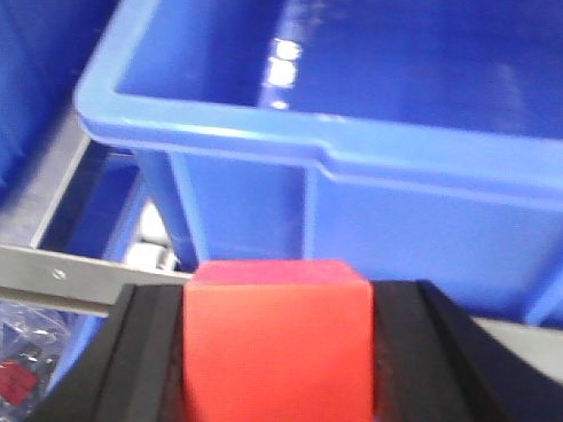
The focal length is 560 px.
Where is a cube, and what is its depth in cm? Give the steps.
Position in the image: (276, 370)
Edge pixels: (182, 360), (373, 360)
Size in pixels = 373 − 182 = 191 px
Physical size ≈ 3.3 cm
Depth = focal length × physical size ÷ size in pixels = 560 × 3.3 ÷ 191 = 9.7 cm
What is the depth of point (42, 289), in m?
0.42
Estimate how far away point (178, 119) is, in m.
0.25
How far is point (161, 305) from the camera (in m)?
0.10
